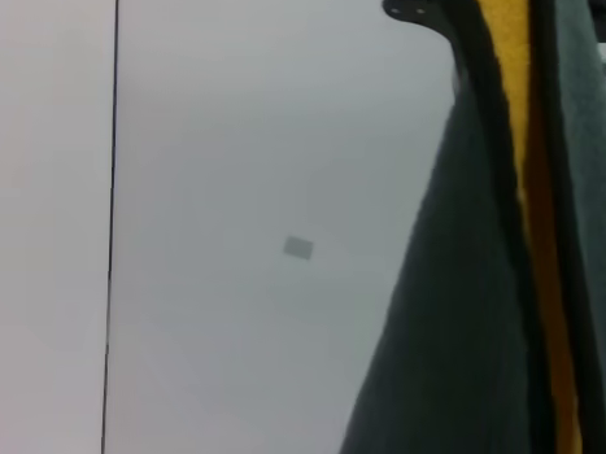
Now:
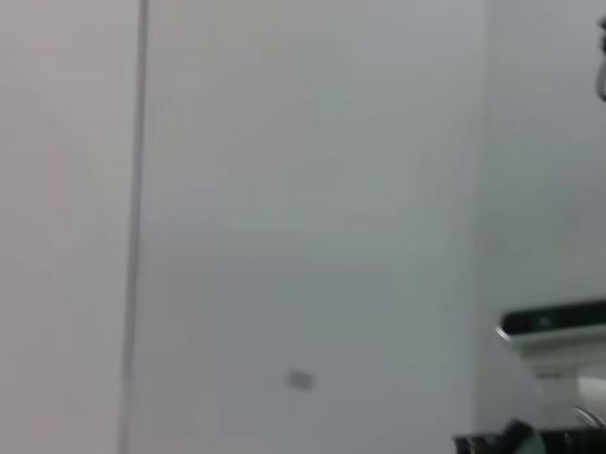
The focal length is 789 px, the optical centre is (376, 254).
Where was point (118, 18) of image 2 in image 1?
out of view
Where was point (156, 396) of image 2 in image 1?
[142, 257]
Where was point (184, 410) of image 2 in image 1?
[172, 273]
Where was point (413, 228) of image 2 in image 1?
[422, 86]
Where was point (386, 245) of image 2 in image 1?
[392, 104]
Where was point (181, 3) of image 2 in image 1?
out of view
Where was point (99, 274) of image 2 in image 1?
[78, 120]
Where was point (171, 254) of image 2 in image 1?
[158, 105]
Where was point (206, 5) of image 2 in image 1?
out of view
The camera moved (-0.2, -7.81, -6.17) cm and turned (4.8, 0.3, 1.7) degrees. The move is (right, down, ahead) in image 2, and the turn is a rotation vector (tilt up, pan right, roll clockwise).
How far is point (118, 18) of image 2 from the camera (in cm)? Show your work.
In image 1: out of view, so can't triangulate
Depth by eye ~ 87.5 cm
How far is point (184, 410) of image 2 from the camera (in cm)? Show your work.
In image 1: (172, 273)
Lens distortion: small
Corrected for the turn = (172, 273) rotated by (-4.8, -0.3, -1.7) degrees = (168, 346)
Disparity in y = 346 - 410 = -64 px
Pixels from centre = 346 - 254 = 92 px
Depth = (focal length * move down - pixels from centre * move ahead) / disparity = (789 * (-7.81) - 92 * (-6.17)) / (-64) = (-6162.09 - (-567.64)) / (-64) = -5594.45 / (-64) = 87.4 cm
